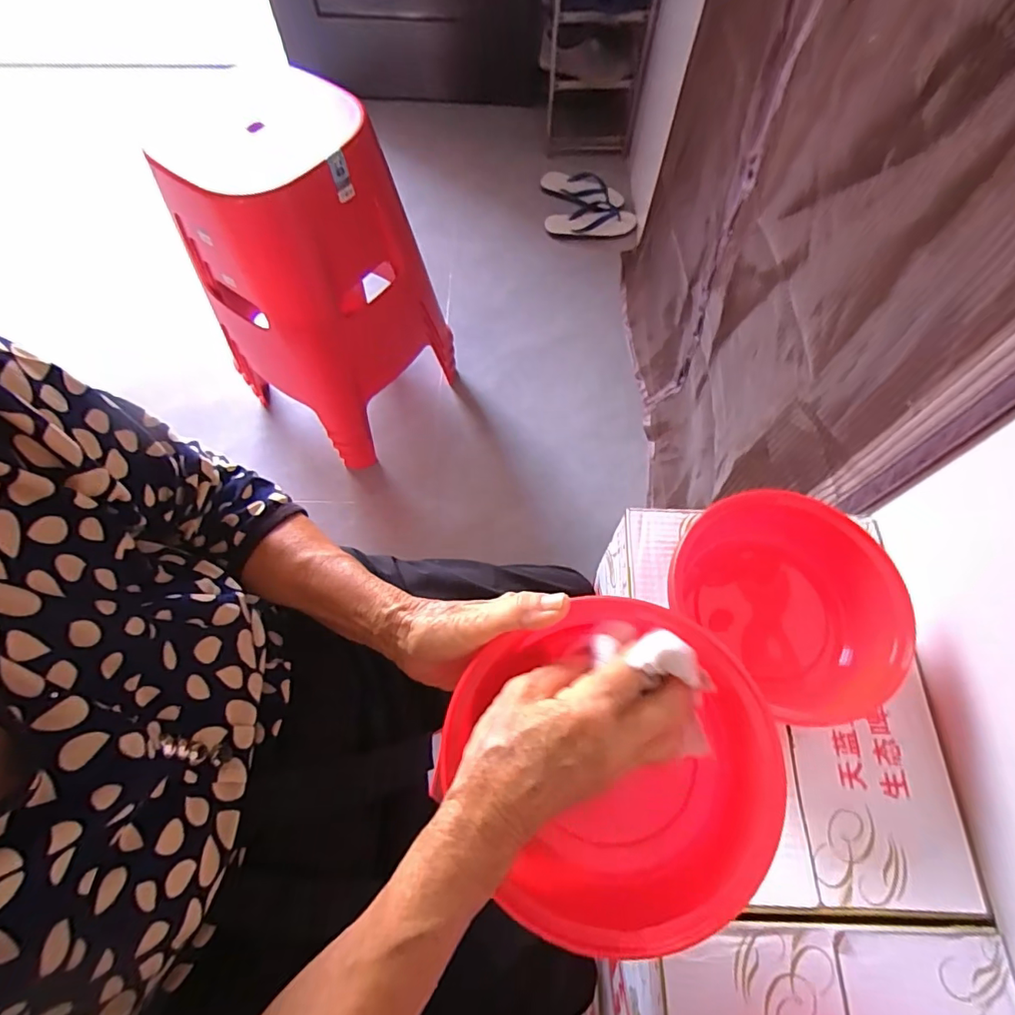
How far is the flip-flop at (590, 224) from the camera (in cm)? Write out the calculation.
Edges: (544, 224), (637, 224)
Real size ≈ 27.7 cm
Size in the image = 637 − 544 = 93 px
Focal length ≈ 520 px
Distance from the camera = focal length × real size / size in the image = 520 × 27.7 / 93 = 154.9 cm
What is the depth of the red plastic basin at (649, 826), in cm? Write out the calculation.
Edges: (608, 595), (610, 960)
Real size ≈ 20.4 cm
Size in the image = √((610 − 608)² + (960 − 595)²) = 365 px
Distance from the camera = focal length × real size / size in the image = 520 × 20.4 / 365 = 29.1 cm
